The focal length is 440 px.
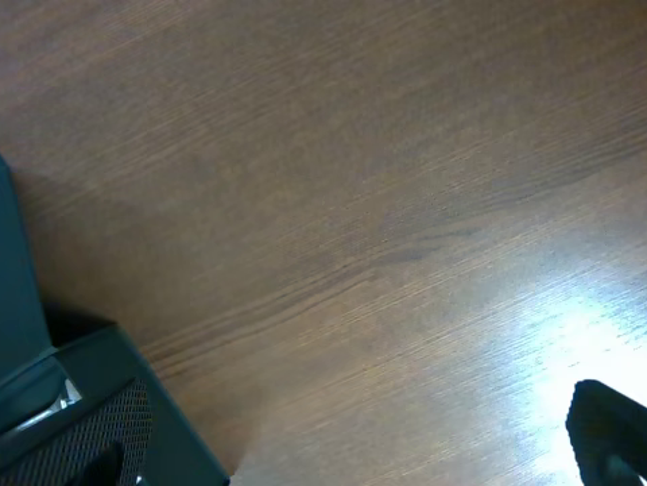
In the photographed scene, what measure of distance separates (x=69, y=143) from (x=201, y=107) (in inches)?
4.75

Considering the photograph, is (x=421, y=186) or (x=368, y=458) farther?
(x=368, y=458)

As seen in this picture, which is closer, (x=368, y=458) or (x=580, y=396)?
(x=580, y=396)

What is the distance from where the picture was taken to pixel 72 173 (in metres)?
0.400

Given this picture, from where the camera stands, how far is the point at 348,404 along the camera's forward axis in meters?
0.401

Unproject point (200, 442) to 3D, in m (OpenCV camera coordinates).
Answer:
(-0.113, 0.183, 0.412)

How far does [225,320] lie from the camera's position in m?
0.402

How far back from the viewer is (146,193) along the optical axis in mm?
397

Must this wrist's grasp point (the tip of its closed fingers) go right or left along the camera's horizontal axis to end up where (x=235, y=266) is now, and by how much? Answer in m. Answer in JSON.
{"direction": "left", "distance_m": 0.085}

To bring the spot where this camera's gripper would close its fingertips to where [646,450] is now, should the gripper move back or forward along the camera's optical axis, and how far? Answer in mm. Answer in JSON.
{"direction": "back", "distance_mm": 29}

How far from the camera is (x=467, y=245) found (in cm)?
38.1

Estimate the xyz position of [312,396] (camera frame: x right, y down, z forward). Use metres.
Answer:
(-0.010, 0.140, 0.403)

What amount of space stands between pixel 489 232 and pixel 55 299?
394mm

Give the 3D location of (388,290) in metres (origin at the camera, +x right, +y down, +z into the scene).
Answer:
(0.059, 0.043, 0.389)

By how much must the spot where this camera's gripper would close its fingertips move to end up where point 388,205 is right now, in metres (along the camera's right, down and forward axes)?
(0.051, -0.067, 0.288)

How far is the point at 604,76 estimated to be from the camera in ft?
1.183

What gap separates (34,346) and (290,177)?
0.229m

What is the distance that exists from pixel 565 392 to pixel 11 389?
1.498 ft

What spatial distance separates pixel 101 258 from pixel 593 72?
464 mm

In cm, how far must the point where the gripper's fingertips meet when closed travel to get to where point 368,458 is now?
35.3

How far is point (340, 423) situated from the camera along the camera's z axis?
0.403 metres

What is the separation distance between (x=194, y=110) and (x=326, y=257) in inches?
6.75

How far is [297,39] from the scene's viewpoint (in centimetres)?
37.7

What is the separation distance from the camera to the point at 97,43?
38.9 centimetres
